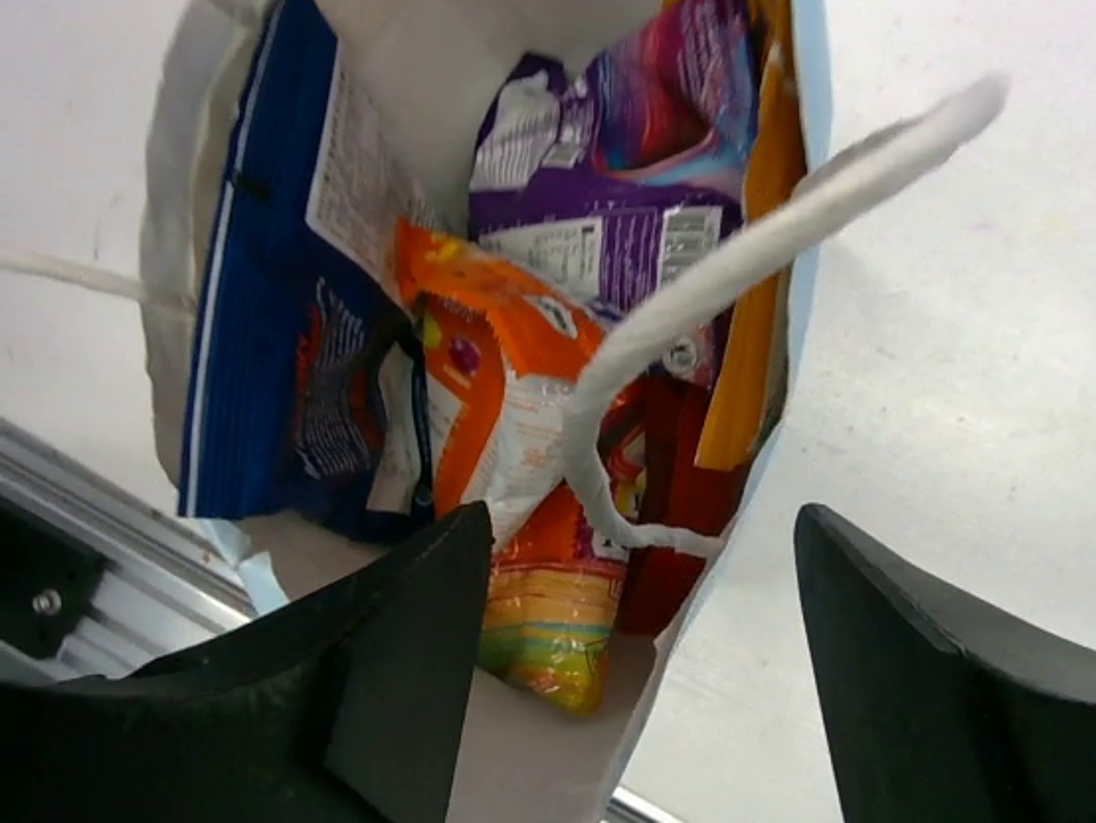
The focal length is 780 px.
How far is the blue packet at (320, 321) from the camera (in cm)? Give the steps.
Real size ≈ 12.4 cm
Endpoints: (305, 516), (342, 64)
Size in pixels = sqrt((342 - 305)^2 + (516 - 64)^2) = 454 px
Distance from the camera = focal length * real size / size in pixels = 780 * 12.4 / 454 = 21.3 cm
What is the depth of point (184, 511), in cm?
16.5
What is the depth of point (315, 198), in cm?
20.2
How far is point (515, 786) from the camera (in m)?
0.169
